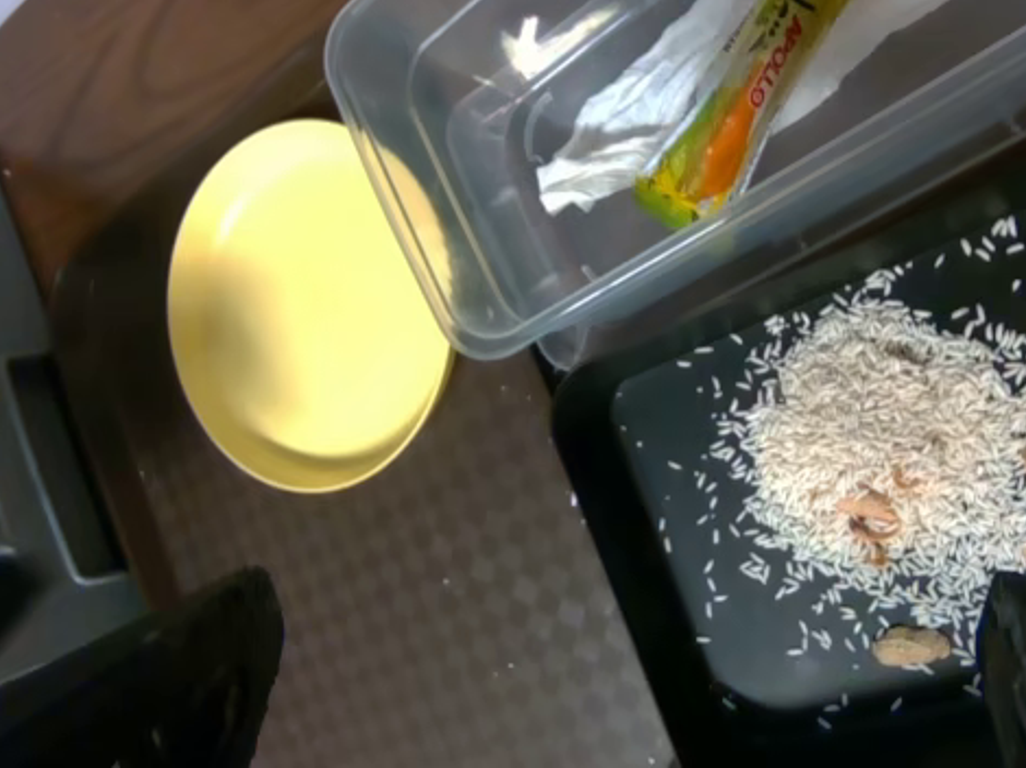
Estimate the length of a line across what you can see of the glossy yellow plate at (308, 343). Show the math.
Real size ≈ 18.3 cm
Edge pixels: (218, 164), (368, 477)
Apparent size = √((368 − 218)² + (477 − 164)²) = 347 px
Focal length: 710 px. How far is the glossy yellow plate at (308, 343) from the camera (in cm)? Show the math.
Distance from the camera = focal length × real size / apparent size = 710 × 18.3 / 347 = 37.4 cm
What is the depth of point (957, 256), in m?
0.261
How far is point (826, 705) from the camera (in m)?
0.288
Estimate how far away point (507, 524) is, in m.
0.337
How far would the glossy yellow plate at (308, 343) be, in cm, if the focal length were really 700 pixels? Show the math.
Distance from the camera = focal length × real size / apparent size = 700 × 18.3 / 347 = 36.9 cm
